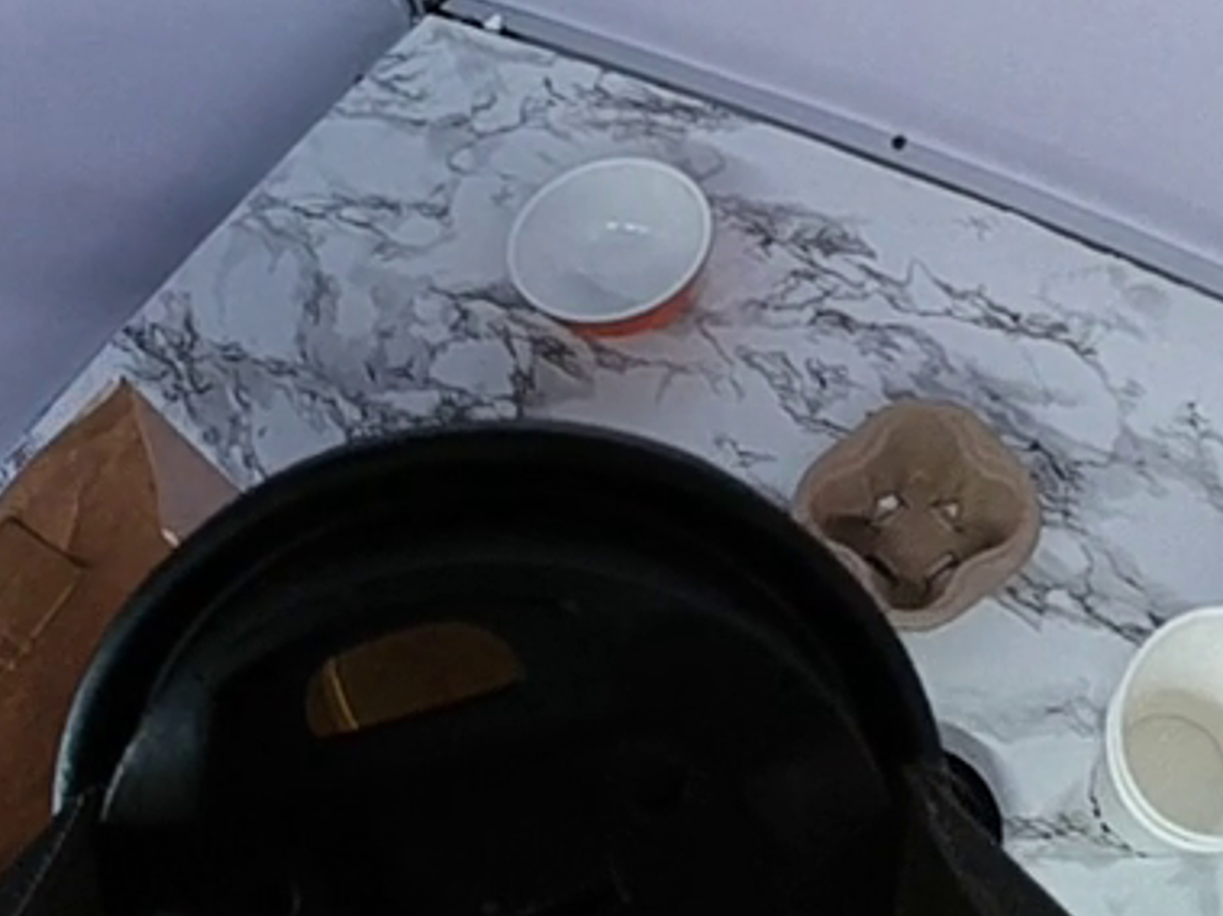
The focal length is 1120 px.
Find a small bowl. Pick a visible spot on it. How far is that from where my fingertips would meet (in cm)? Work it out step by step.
Where the fingertips would meet: at (498, 857), depth: about 9.4 cm
Small bowl: at (611, 246), depth: about 66.2 cm
Ahead = object depth - fingertip depth = 66.2 - 9.4 = 56.8 cm
Right of the fingertips: about 7.3 cm
Down from the fingertips: about -8.0 cm
Straight-line distance = sqrt(ahead^2 + right^2 + down^2) = sqrt(56.8^2 + 7.3^2 + (-8.0)^2) = 57.8 cm
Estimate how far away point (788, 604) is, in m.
0.10
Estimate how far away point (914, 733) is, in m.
0.09
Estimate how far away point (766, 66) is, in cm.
73.4
